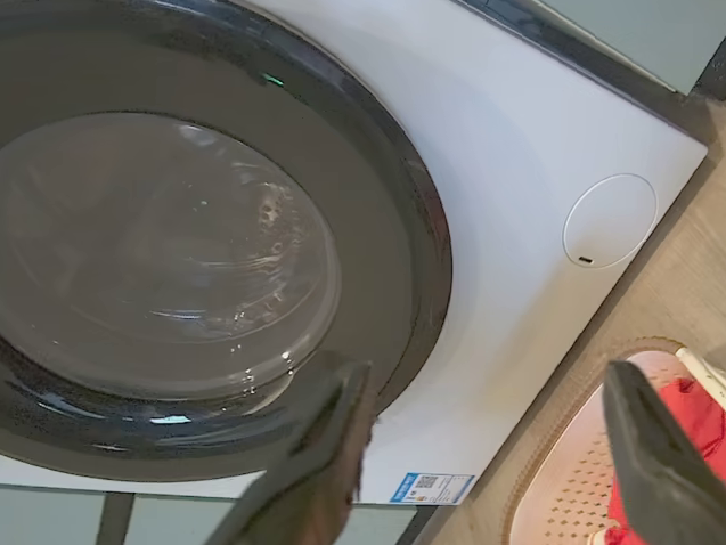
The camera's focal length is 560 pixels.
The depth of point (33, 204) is 501 millimetres.
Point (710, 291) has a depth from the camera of 526 millimetres.
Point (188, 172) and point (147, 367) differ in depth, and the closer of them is point (188, 172).
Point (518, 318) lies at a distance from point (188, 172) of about 364 millimetres.
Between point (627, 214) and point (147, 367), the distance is 522 millimetres.
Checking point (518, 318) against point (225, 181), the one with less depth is point (225, 181).
